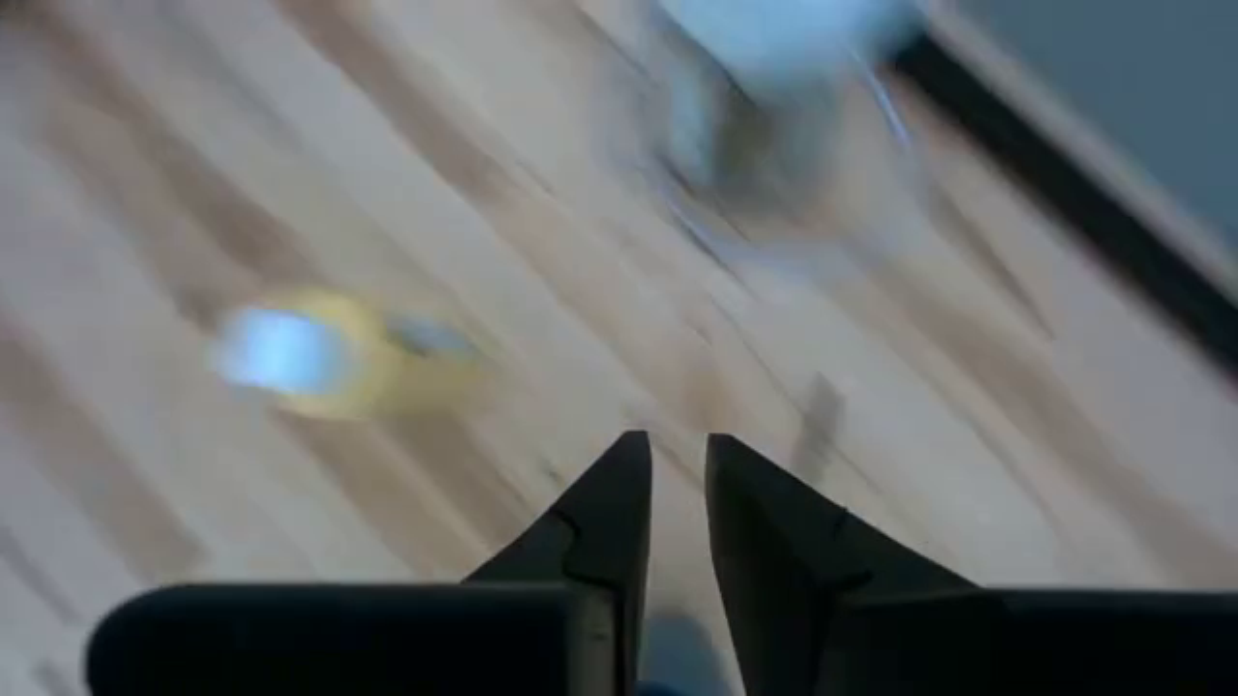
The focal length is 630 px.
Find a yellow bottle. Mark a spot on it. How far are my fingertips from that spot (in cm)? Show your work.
Where the fingertips would meet: at (680, 458), depth: about 10.9 cm
Yellow bottle: at (351, 360), depth: about 23.0 cm
Ahead = object depth - fingertip depth = 23.0 - 10.9 = 12.1 cm
Right of the fingertips: about -10.9 cm
Down from the fingertips: about -1.5 cm
Total distance = sqrt(ahead^2 + right^2 + down^2) = sqrt(12.1^2 + (-10.9)^2 + (-1.5)^2) = 16.4 cm
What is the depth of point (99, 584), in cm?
38.7
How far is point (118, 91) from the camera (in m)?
0.405
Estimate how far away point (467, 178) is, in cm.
37.9
